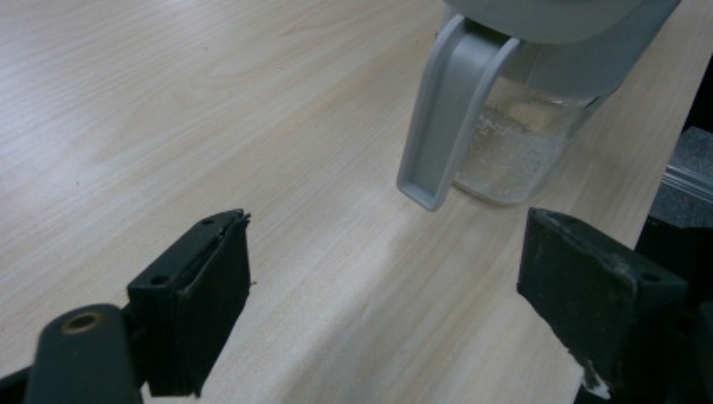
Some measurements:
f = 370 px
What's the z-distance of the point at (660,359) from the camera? 6.4 centimetres
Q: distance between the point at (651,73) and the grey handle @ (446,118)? 24.1 centimetres
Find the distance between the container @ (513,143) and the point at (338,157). 9.1 centimetres
